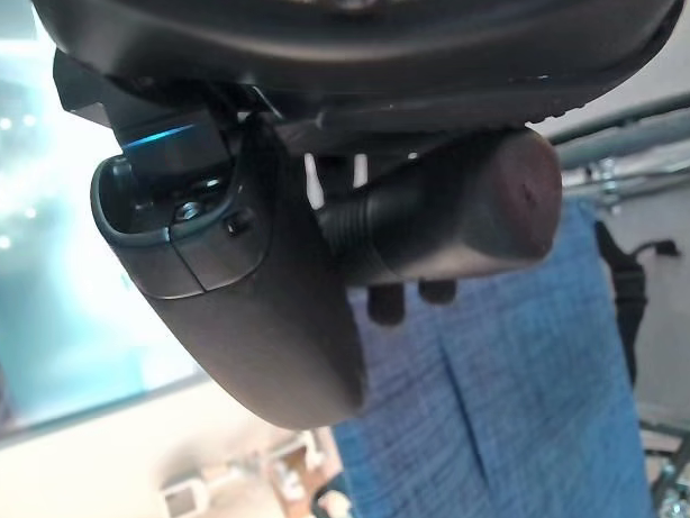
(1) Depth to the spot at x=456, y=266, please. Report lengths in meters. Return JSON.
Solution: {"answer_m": 0.087}
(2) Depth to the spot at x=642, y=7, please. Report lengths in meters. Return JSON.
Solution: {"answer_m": 0.049}
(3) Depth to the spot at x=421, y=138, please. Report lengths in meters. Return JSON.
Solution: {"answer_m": 0.081}
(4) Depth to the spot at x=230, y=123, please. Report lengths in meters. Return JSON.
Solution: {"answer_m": 0.058}
